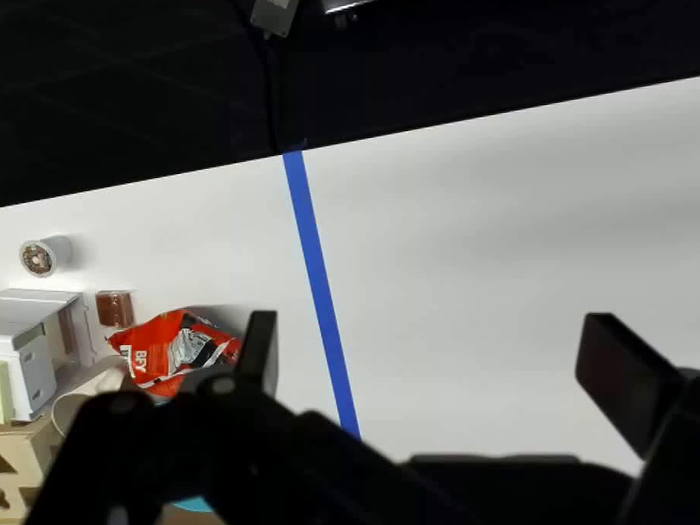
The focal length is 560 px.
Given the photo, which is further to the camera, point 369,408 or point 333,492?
point 369,408

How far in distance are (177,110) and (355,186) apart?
42.16 inches

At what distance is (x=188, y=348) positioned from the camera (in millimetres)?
654

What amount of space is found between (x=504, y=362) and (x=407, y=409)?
0.453 ft

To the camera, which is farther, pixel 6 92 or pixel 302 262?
pixel 6 92

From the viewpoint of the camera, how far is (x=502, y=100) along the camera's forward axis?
1.373m

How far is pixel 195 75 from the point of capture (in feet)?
4.903

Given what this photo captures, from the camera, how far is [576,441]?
0.704 meters

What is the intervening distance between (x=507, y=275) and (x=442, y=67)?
0.879 m

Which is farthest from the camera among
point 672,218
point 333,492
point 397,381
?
point 397,381

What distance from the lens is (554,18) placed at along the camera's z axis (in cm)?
130.5

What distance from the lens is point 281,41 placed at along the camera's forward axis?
1.424 meters

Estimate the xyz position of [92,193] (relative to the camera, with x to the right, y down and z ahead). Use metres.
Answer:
(-0.324, -0.087, 0.692)

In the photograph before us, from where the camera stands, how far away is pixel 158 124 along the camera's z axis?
1555mm

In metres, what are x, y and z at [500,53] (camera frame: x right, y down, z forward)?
(0.350, -0.490, 1.344)

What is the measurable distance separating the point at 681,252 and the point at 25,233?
0.786 meters

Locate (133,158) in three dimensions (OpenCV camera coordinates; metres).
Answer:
(-0.628, -0.302, 1.600)

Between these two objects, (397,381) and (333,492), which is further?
(397,381)

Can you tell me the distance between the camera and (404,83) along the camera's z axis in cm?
140.0

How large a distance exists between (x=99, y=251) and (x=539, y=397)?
58.3 cm

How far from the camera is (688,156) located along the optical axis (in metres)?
0.577

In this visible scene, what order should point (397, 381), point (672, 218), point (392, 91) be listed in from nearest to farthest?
point (672, 218) → point (397, 381) → point (392, 91)

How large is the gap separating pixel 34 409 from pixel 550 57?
1.257 m
